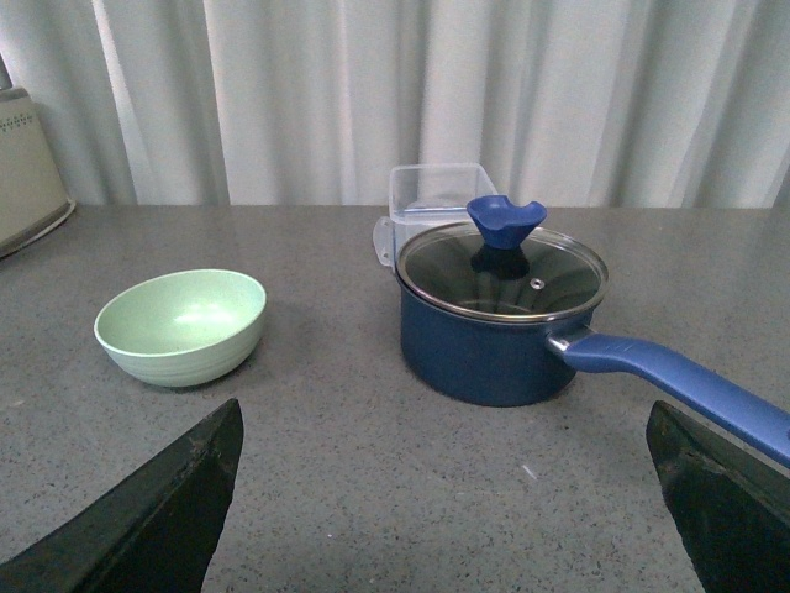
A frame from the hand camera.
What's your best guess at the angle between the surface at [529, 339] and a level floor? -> 84 deg
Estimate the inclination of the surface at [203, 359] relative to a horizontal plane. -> 74 deg
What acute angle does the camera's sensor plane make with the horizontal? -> 60 deg
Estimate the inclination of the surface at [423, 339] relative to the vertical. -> 4 deg
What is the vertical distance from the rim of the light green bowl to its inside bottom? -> 51 mm
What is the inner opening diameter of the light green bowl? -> 124 mm
